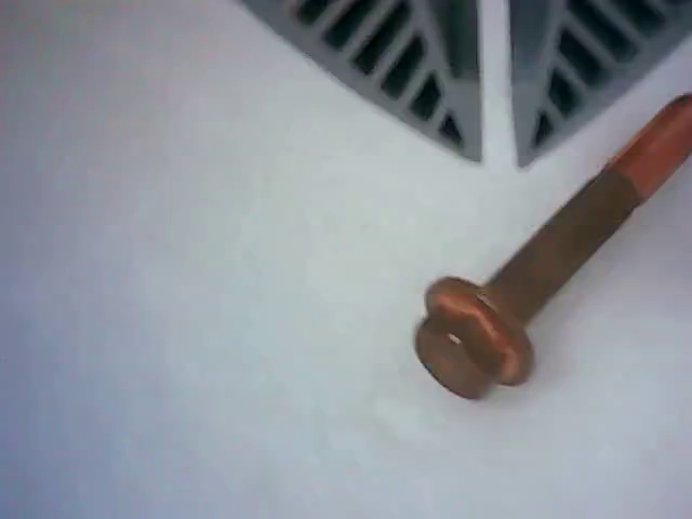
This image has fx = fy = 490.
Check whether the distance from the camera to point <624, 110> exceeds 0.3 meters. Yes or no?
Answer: No.
